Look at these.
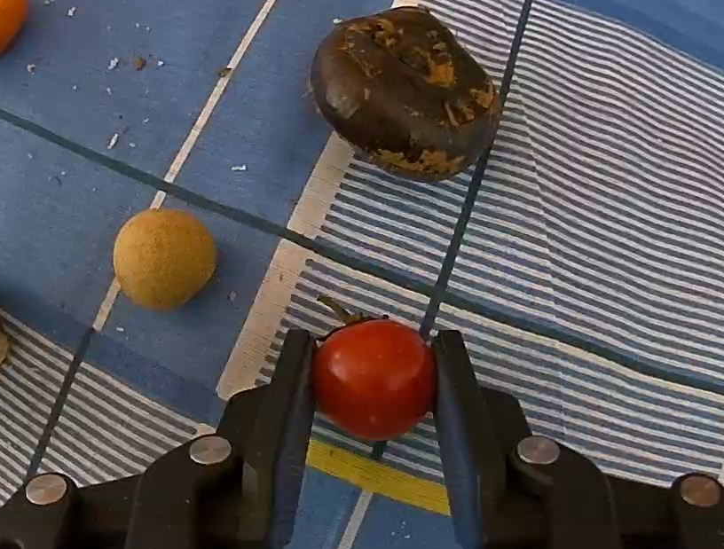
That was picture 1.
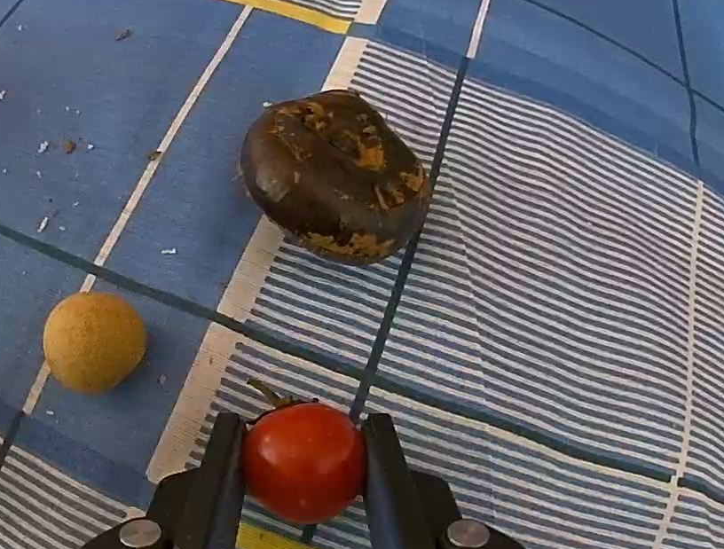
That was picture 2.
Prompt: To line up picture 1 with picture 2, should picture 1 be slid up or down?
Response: down

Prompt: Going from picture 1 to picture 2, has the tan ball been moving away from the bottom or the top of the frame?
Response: the top

